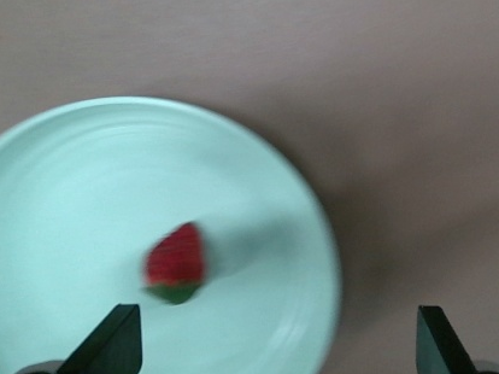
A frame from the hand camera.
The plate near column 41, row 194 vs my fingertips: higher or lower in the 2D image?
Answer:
higher
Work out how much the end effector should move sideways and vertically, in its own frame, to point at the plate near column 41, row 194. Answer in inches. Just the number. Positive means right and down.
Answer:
[-5.1, -1.1]
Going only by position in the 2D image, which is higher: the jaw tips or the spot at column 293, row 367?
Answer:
the jaw tips
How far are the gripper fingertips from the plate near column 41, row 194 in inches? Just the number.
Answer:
6.0
